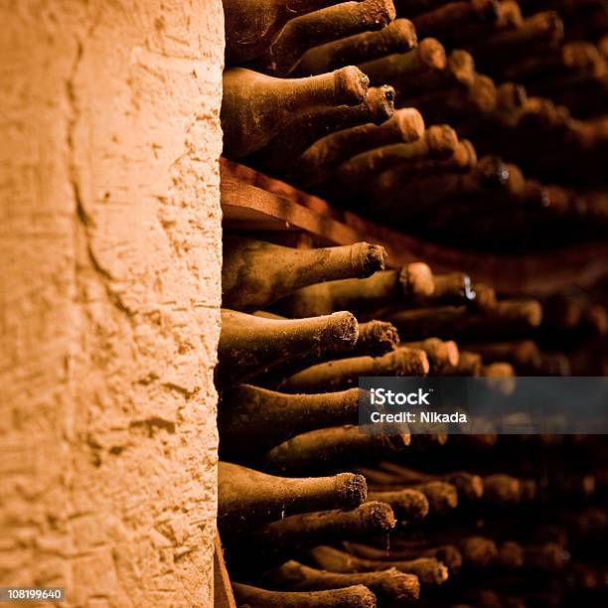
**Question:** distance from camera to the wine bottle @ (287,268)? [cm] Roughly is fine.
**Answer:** 120 cm

